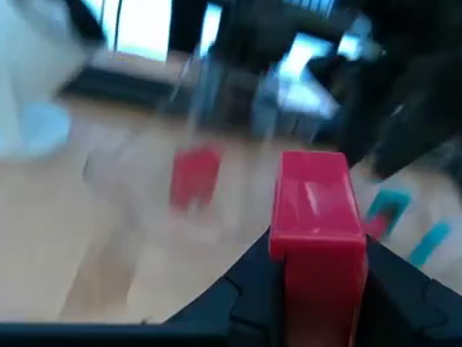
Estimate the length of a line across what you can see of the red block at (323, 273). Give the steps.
Physical size ≈ 1.5 cm
Endpoints: (284, 273), (366, 273)
Size in pixels = 366 − 284 = 82 px
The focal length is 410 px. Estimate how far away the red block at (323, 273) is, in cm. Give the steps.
Depth = focal length × physical size / size in pixels = 410 × 1.5 / 82 = 7.5 cm
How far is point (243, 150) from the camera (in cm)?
55.9
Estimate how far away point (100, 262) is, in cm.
37.6
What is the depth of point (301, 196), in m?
0.091
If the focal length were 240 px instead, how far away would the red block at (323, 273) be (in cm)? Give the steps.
Depth = focal length × physical size / size in pixels = 240 × 1.5 / 82 = 4.4 cm
